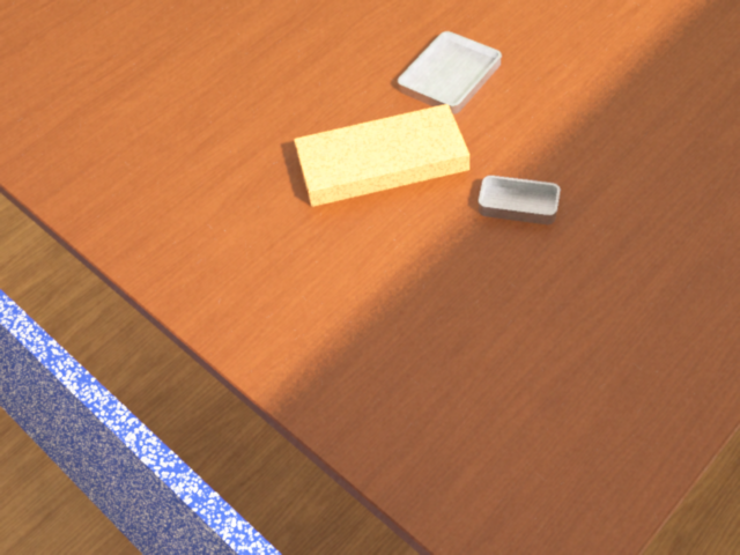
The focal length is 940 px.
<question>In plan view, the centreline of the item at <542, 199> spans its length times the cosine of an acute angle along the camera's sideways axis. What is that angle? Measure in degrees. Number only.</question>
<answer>13</answer>
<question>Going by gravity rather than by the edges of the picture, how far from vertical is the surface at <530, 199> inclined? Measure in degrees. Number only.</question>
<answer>90</answer>
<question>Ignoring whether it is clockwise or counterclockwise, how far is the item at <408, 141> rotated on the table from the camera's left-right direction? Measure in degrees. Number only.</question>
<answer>14</answer>
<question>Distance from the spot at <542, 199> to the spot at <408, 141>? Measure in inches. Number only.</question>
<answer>7</answer>
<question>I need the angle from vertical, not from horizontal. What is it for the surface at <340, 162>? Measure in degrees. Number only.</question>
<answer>90</answer>
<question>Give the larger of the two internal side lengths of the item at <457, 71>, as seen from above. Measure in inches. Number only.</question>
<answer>4</answer>
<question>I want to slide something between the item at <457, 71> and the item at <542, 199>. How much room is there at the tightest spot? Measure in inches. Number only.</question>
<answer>5</answer>
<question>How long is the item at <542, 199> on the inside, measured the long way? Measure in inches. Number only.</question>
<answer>3</answer>
